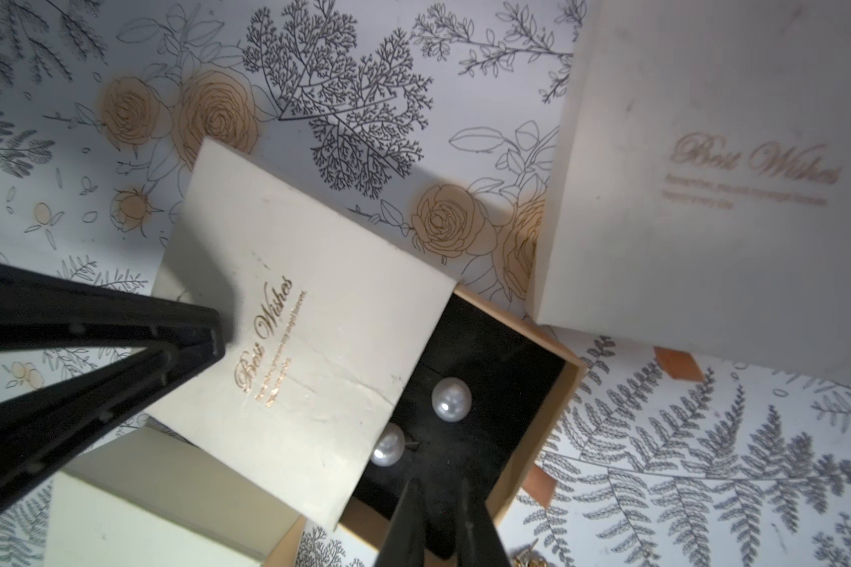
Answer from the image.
### If you had to point to where the cream box located at (166, 531) isn't, would you point right or left of centre?
A: left
B: right
B

### Is the left half of the image free of the part of the cream box located at (166, 531)?
A: no
B: yes
A

